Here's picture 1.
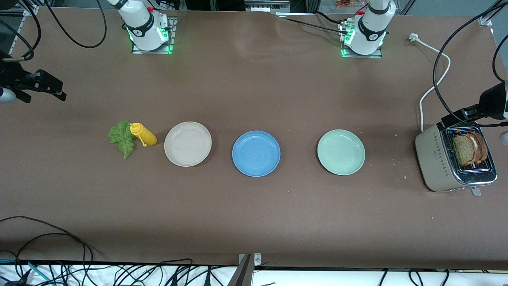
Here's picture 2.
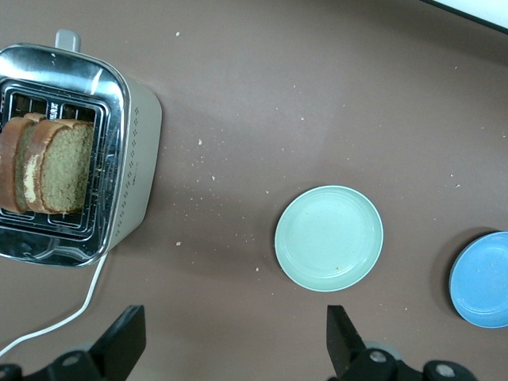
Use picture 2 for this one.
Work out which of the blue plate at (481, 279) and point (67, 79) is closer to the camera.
The closer one is point (67, 79).
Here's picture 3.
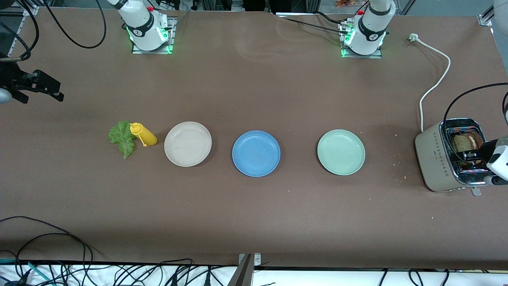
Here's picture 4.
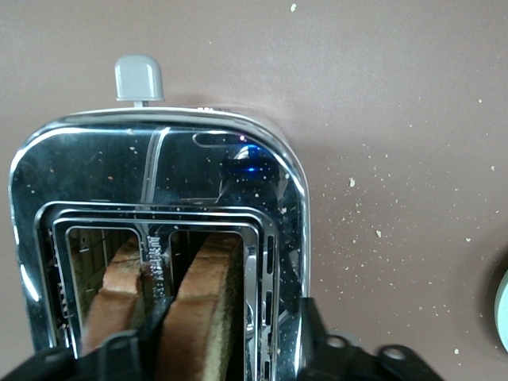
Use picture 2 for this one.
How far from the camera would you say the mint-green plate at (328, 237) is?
22.4in or so.
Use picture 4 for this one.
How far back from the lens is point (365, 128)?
That's 12.2in.
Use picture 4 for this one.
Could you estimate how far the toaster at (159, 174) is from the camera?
It's about 5.5in away.
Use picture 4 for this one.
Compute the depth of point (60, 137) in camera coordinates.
Roughly 5.4in.
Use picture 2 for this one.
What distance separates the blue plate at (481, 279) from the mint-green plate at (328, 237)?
That's roughly 12.8in.
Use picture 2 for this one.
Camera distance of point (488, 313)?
Roughly 24.1in from the viewpoint.
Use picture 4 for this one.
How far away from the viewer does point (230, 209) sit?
Roughly 5.6in from the viewpoint.
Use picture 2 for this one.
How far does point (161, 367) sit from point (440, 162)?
Best guess: 26.0in.
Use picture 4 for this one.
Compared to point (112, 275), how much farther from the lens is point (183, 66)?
6.0in more distance.
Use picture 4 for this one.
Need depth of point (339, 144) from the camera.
12.3in, roughly.
